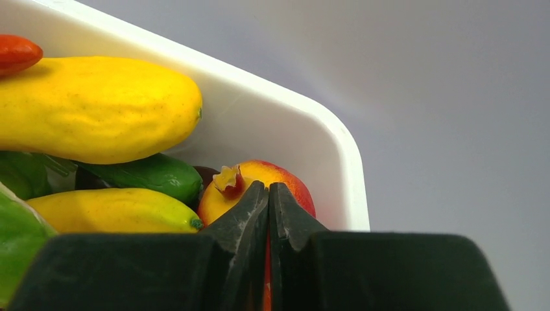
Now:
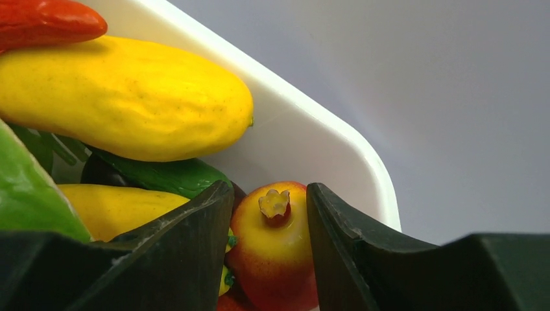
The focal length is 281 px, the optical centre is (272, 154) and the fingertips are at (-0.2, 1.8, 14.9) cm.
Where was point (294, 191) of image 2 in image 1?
[250, 166]
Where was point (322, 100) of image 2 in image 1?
[276, 79]
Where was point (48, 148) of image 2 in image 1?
[40, 164]
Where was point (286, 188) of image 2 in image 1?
[243, 167]
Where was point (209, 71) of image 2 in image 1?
[148, 73]
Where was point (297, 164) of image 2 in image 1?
[266, 143]
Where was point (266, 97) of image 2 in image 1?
[218, 86]
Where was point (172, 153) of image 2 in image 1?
[125, 153]
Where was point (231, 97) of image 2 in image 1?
[170, 94]
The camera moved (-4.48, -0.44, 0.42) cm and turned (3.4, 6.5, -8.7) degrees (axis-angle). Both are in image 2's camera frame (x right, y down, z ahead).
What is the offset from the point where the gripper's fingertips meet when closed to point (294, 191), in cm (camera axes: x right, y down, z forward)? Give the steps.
Same point in image 1: (250, 166)
Lens distortion: small
Corrected for the turn = (250, 166) rotated by (-3.4, -6.5, 8.7) degrees = (215, 177)
Shift in x = 215 - 294 = -79 px
Pixels from centre = 215 - 272 = -57 px
Depth = (focal length × move right - pixels from centre × move ahead) / shift = (281 × (-4.48) - (-57) × 0.42) / (-79) = (-1258.88 - (-23.94)) / (-79) = -1234.94 / (-79) = 15.6 cm
Right of the camera = (x - centre x) × depth / focal length = (294 - 272) × 15.6 / 281 = 1.2 cm
Down from the camera = (y - centre y) × depth / focal length = (191 - 154) × 15.6 / 281 = 2.1 cm
From the fingertips = (right, down, depth) - fingertips = (1.2, 2.1, 15.6) - (-0.2, 1.8, 14.9) = (1.4, 0.3, 0.7) cm
Is that point where the fingertips would close? yes
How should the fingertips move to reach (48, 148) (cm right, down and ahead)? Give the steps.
Same point in image 1: (40, 164)
Lens distortion: small
Corrected for the turn = (40, 164) rotated by (-3.4, -6.5, 8.7) degrees = (-19, 141)
Shift in x = -19 - 48 = -67 px
Pixels from centre = -19 - 272 = -291 px
Depth = (focal length × move right - pixels from centre × move ahead) / shift = (281 × (-4.48) - (-291) × 0.42) / (-67) = (-1258.88 - (-122.22)) / (-67) = -1136.66 / (-67) = 17.0 cm
Right of the camera ≈ -13.8 cm
Down from the camera ≈ -0.4 cm
From the fingertips = (right, down, depth) - fingertips = (-13.8, -0.4, 17.0) - (-0.2, 1.8, 14.9) = (-13.6, -2.2, 2.1) cm
Is that point where the fingertips would close? no
